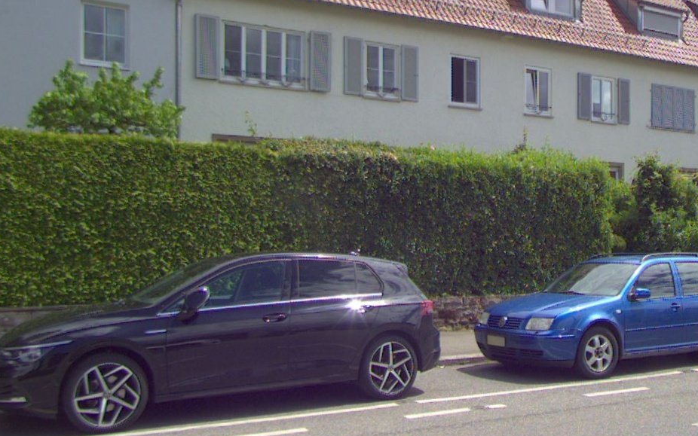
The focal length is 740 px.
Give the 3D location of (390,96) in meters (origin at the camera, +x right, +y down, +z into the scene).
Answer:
(1.22, -3.38, 21.48)

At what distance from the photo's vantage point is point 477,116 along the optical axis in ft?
74.7

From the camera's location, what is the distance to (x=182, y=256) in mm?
10571

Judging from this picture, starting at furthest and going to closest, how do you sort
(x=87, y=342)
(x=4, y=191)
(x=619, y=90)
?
(x=619, y=90) → (x=4, y=191) → (x=87, y=342)

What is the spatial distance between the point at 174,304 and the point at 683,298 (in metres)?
6.47

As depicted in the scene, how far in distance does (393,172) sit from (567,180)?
3.71 meters

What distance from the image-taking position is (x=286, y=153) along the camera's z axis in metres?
11.3

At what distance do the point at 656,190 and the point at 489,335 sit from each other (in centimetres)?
1076

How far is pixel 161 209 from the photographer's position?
10.6 metres

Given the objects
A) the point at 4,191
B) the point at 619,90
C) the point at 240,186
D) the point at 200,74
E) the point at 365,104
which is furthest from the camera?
the point at 619,90

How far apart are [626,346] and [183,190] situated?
6.25 m

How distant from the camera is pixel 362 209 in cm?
1178

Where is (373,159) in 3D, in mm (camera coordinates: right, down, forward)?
(415, -896, 11873)

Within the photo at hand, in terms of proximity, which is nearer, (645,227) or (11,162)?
(11,162)

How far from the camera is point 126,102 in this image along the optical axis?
14164 mm

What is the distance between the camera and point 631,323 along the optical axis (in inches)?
344

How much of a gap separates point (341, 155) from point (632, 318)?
200 inches

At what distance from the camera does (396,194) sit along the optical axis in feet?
39.3

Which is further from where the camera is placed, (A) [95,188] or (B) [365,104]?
(B) [365,104]

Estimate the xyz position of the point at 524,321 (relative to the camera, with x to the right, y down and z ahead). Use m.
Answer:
(2.07, 1.18, 8.55)

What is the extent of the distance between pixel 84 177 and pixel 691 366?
8.09m

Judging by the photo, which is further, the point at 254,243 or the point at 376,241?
the point at 376,241

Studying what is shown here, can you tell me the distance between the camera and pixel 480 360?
31.4 feet
